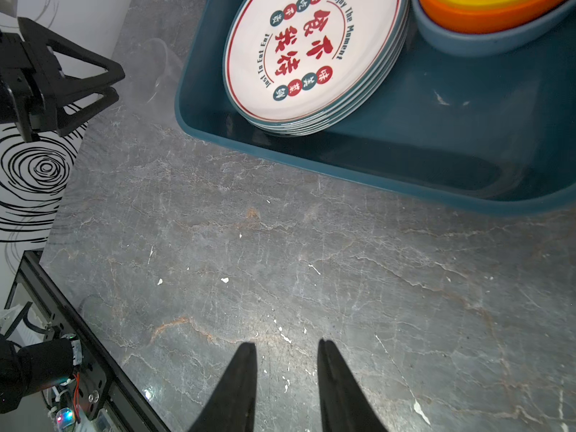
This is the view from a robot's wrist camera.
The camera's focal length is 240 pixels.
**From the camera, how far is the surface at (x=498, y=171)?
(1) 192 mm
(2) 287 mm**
(1)

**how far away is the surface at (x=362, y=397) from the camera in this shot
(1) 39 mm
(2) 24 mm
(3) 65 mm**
(3)

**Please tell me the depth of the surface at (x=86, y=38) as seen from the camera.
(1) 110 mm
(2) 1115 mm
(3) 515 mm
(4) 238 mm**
(3)

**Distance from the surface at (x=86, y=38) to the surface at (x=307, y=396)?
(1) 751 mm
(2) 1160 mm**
(1)

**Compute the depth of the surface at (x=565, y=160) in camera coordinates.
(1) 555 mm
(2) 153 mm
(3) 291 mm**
(2)

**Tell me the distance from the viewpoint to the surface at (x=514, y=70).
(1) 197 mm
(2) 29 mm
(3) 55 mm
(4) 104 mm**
(1)

